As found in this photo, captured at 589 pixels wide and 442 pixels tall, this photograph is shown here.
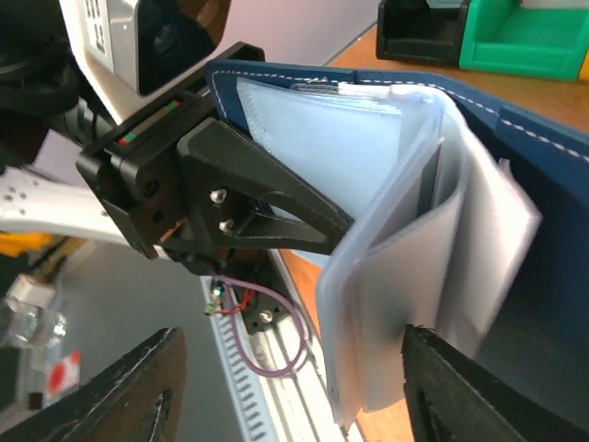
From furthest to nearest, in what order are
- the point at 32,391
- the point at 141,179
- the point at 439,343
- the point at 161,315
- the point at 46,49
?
the point at 32,391
the point at 161,315
the point at 46,49
the point at 141,179
the point at 439,343

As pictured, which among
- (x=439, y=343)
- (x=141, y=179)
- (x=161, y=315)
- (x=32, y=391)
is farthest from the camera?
(x=32, y=391)

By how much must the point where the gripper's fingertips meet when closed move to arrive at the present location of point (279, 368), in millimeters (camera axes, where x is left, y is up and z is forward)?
(16, -143, 330)

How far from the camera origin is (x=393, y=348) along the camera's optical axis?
0.101 meters

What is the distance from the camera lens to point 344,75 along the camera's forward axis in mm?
105

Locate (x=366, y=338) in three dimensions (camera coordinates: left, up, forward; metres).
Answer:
(-0.019, -0.030, 0.092)

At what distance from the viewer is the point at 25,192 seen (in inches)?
15.09

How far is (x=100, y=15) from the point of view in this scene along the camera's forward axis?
10.0 centimetres

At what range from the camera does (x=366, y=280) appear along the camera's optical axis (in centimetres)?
7.9

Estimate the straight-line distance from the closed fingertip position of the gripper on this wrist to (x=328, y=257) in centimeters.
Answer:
7.0

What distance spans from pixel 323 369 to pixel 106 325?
416 mm

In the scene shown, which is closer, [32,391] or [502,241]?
[502,241]

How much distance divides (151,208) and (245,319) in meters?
0.344

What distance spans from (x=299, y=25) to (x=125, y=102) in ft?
1.834

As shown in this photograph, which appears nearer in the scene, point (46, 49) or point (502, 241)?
point (502, 241)

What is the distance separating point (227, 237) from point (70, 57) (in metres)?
0.112

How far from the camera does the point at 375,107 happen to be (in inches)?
3.96

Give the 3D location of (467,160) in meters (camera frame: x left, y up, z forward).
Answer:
(-0.043, 0.014, 0.088)

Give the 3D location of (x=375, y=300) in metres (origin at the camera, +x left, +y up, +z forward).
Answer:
(-0.019, -0.019, 0.085)

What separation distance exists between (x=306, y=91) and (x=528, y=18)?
473 millimetres

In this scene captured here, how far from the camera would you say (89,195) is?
397mm

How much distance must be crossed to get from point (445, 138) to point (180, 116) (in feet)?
0.323

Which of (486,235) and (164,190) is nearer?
(486,235)

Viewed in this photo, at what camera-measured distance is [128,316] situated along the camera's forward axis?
1.963 feet

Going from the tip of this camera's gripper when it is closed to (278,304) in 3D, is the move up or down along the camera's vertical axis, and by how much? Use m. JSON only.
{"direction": "down", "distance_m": 0.073}

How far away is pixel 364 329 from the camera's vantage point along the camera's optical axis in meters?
0.089

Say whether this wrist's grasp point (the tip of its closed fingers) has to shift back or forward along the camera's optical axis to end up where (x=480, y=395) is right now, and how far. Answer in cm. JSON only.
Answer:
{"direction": "back", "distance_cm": 3.6}
